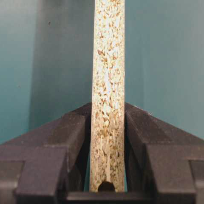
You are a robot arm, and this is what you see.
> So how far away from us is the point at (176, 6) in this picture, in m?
Estimated at 0.192 m.
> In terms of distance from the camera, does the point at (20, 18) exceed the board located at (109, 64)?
Yes
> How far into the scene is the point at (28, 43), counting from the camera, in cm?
Roughly 18.2 cm from the viewpoint.
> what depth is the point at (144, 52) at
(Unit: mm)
The point at (144, 52) sits about 185 mm away.
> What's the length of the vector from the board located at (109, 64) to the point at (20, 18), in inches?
Around 3.1 in, point to point.
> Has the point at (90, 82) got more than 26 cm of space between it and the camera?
No
